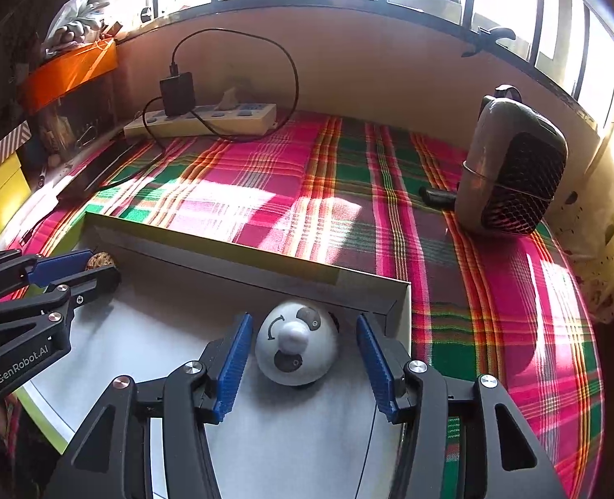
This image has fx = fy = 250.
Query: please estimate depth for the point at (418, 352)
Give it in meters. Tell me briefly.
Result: 0.132 m, roughly.
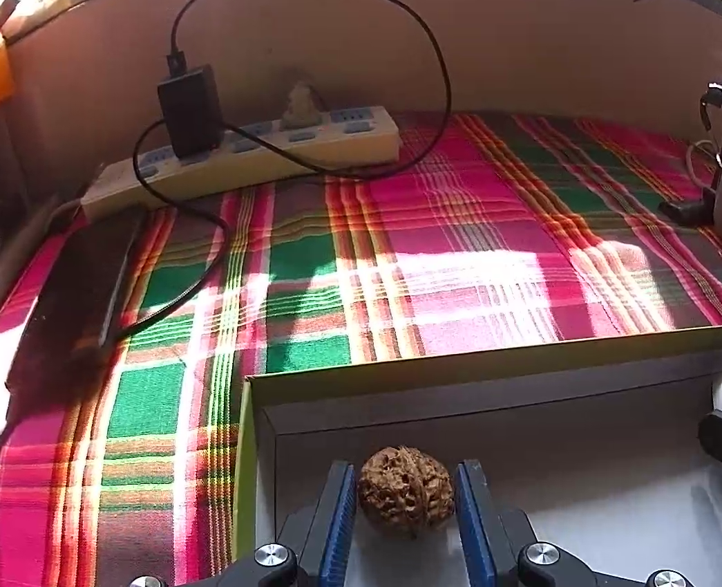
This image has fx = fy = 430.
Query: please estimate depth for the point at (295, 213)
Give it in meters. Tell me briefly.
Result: 0.267 m, roughly.
